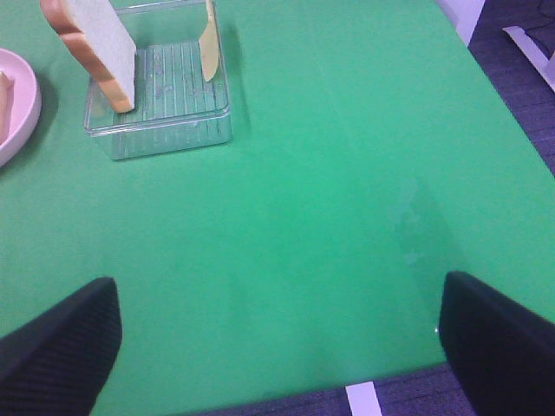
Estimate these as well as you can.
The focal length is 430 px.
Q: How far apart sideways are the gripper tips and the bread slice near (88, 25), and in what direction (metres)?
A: 0.163 m left, approximately.
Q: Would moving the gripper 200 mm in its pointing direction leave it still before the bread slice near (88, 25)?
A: yes
